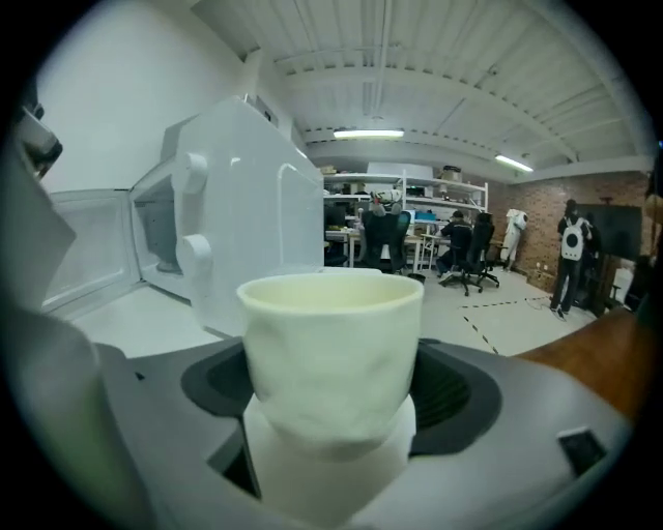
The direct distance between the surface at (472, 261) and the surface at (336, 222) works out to 2.25 m.
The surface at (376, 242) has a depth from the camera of 1.63 m.
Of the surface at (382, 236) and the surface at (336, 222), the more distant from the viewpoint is the surface at (336, 222).
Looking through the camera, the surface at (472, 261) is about 1.75 m away.
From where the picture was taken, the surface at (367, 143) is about 2.81 m away.
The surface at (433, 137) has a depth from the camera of 2.31 m.
